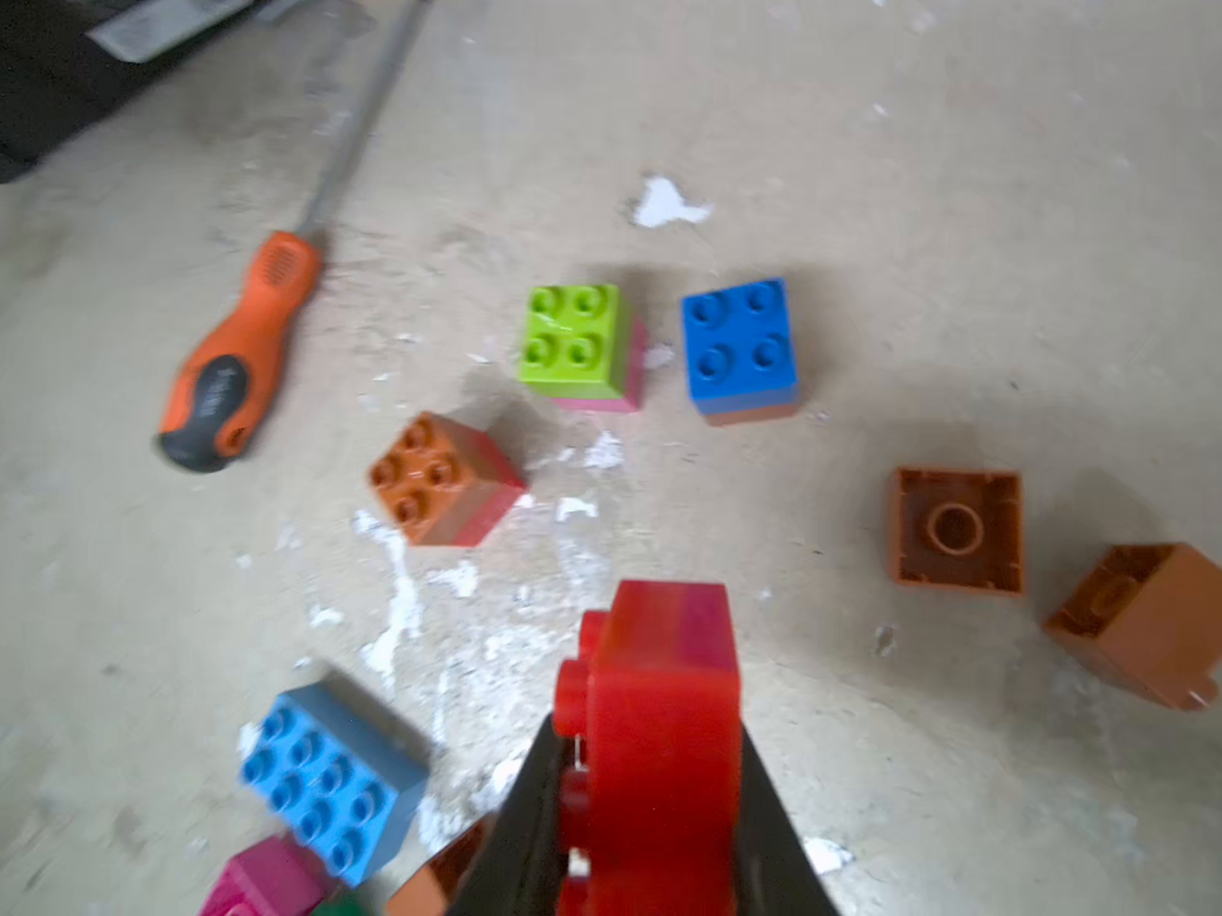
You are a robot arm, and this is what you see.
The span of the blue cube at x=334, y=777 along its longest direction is 7 centimetres.
